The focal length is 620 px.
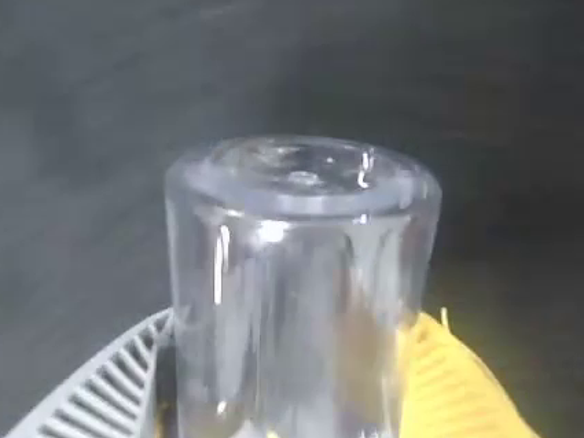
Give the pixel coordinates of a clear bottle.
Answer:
[296, 262]

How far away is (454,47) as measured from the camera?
0.407 feet

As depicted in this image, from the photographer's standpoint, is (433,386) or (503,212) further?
(503,212)

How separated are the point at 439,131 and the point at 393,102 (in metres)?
0.011

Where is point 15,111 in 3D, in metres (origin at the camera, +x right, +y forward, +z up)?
(-0.056, 0.127, 0.022)

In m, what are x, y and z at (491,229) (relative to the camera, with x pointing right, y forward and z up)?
(0.043, 0.135, -0.002)

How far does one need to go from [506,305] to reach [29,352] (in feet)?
0.361

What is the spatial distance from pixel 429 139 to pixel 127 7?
0.065m

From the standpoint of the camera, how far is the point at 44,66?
0.409 feet

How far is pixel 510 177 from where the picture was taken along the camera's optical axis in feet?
0.432

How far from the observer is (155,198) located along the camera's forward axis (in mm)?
133

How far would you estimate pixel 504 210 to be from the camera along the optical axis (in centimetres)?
13.4

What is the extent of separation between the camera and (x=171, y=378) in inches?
4.48

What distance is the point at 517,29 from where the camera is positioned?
0.404 ft

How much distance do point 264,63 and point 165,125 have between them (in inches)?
0.94

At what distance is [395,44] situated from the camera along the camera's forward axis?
12.4cm
